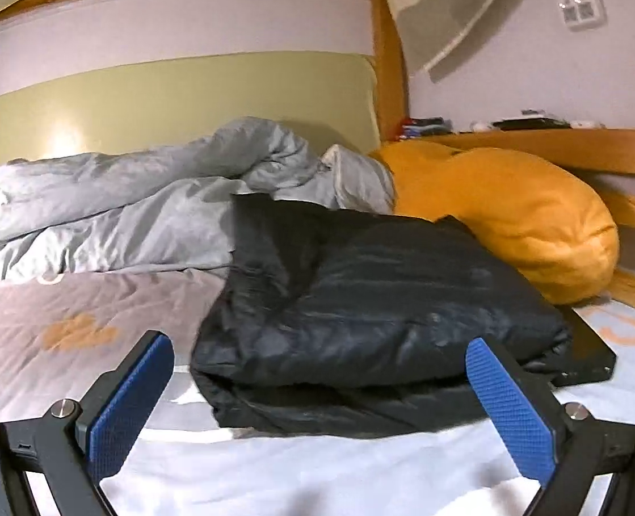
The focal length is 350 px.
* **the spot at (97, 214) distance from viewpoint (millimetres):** 637
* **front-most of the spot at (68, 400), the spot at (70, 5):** spot at (68, 400)
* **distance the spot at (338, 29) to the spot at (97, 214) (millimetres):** 962
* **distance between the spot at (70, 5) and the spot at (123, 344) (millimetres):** 1174
